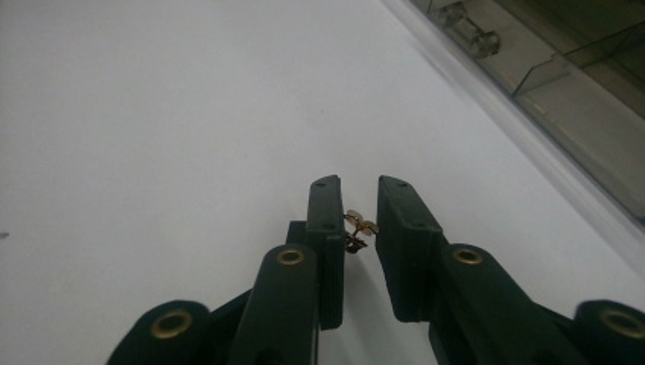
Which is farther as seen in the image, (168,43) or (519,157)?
(168,43)

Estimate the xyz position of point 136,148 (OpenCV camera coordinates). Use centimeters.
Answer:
(-8.3, -1.6, 14.6)

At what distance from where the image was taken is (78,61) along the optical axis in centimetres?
17.3

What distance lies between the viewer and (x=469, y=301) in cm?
5.4

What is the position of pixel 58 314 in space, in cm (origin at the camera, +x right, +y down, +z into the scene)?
(-9.1, 4.5, 11.3)

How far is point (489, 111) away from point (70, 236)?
0.19 meters

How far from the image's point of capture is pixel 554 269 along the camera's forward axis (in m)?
0.12

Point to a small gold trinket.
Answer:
(358, 228)

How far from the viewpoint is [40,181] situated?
13.8 cm

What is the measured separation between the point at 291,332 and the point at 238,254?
0.257ft

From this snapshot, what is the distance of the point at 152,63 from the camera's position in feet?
0.57

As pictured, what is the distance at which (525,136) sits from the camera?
5.91 inches

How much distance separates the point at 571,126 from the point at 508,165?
0.04 meters

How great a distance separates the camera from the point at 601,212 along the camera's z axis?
13.2 cm

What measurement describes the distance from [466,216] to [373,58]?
9.6 cm

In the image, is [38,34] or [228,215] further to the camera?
[38,34]

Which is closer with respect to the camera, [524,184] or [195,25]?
[524,184]

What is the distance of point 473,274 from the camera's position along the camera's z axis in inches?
2.40
